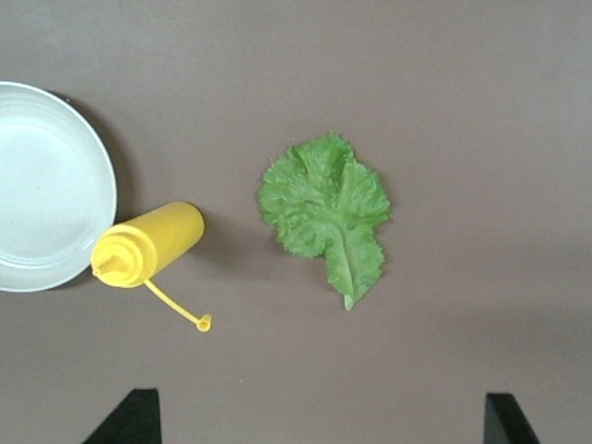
1. Slicing the image top to bottom at a point between the lettuce leaf and the yellow squeeze bottle near column 136, row 248, would the lettuce leaf be in the right or left half?
a. right b. left
a
2. If the arm adds an item to the left end of the row formed by the lettuce leaf and the yellow squeeze bottle near column 136, row 248, which one does it go next to, the yellow squeeze bottle near column 136, row 248 or the lettuce leaf?
a. the lettuce leaf b. the yellow squeeze bottle
b
